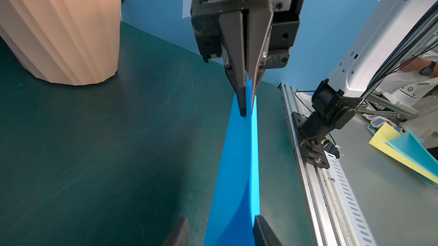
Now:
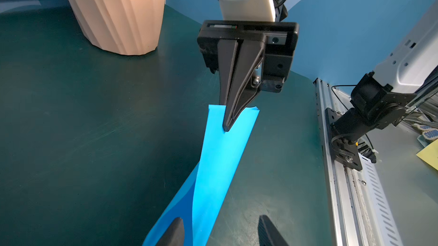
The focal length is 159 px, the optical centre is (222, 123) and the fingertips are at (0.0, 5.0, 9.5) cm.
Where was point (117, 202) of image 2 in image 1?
out of view
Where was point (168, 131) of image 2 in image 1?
[140, 166]
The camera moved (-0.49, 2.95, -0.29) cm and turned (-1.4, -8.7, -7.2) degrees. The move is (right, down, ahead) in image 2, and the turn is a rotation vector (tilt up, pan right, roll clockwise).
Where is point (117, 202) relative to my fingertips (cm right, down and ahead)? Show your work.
Same point in image 1: out of view, so can't triangulate
Estimated depth ≈ 18.0 cm
Right of the camera ≈ -11.9 cm
Down from the camera ≈ 8.3 cm
Offset = (right, down, depth) - fingertips = (-11.9, 8.3, 18.0) - (0.0, 5.0, 9.5) = (-11.9, 3.3, 8.5) cm
Between the fingers? no
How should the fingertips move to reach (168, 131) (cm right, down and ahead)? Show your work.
Same point in image 1: (140, 166)
Lens distortion: small, but non-square pixels can throw off triangulation
Estimated depth ≈ 25.5 cm
Right of the camera ≈ -8.6 cm
Down from the camera ≈ 1.1 cm
Offset = (right, down, depth) - fingertips = (-8.6, 1.1, 25.5) - (0.0, 5.0, 9.5) = (-8.6, -3.9, 16.0) cm
Between the fingers? no
